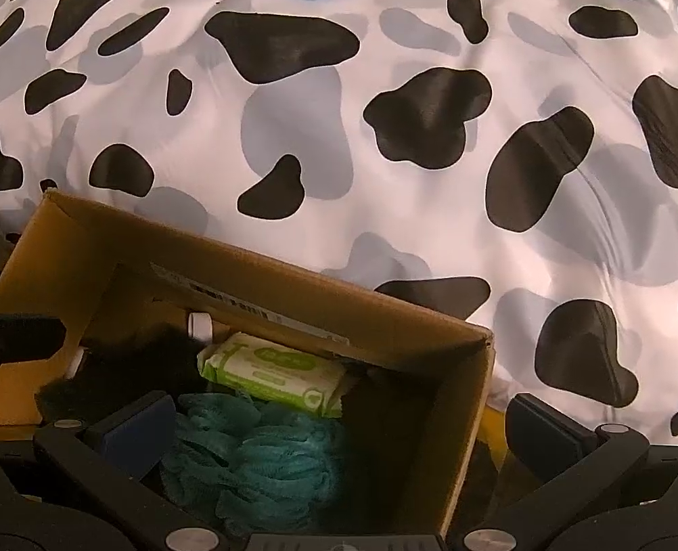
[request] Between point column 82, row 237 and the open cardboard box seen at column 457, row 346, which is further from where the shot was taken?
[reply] point column 82, row 237
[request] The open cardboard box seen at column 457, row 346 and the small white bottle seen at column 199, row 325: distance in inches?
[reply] 8.6 inches
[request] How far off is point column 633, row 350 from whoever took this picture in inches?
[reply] 9.2 inches
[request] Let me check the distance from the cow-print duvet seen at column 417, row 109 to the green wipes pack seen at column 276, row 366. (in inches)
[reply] 7.2 inches
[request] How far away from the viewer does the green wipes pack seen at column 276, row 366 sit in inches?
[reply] 12.9 inches
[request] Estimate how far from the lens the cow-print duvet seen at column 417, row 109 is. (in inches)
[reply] 10.6 inches
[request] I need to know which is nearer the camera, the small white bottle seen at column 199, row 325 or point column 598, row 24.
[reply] point column 598, row 24
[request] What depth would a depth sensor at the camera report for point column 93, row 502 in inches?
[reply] 2.4 inches
